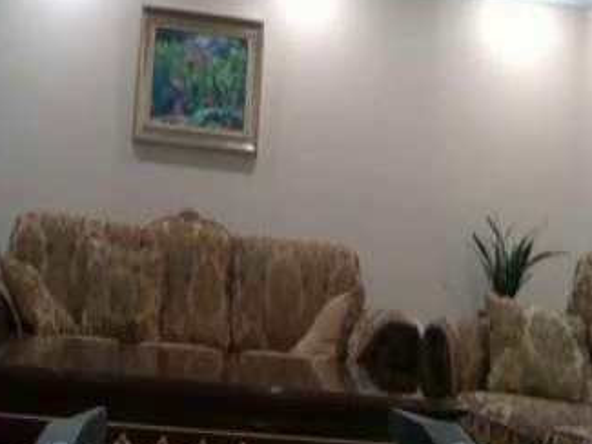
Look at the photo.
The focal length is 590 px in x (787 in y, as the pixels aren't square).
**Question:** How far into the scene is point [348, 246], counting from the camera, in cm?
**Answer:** 383.0

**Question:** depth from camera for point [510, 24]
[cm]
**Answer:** 415.6

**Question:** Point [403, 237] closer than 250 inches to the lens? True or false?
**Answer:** true

